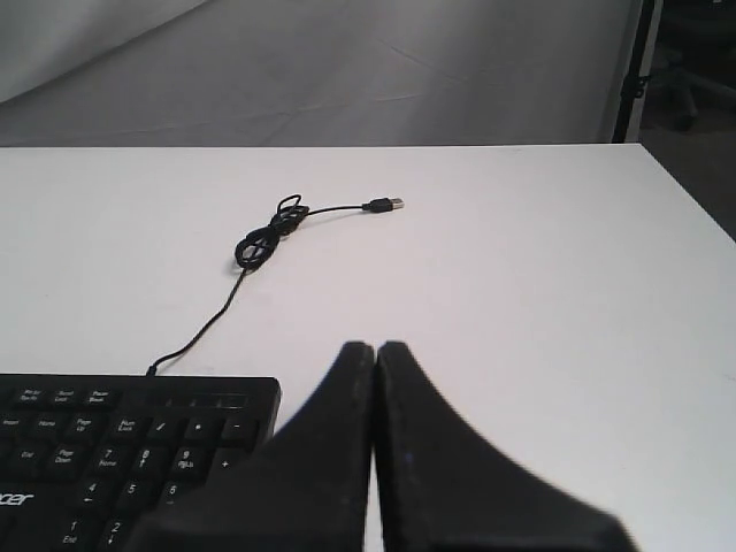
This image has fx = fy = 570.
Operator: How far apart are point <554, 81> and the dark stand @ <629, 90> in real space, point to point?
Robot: about 14.1 cm
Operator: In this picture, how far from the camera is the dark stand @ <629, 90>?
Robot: about 109.9 cm
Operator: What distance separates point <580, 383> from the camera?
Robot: about 35.0 cm
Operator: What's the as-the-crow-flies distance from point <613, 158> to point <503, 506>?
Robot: about 64.1 cm
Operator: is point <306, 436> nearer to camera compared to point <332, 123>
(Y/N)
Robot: Y
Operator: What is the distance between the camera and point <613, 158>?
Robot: about 63.0 cm
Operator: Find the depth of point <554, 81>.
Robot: about 111.3 cm
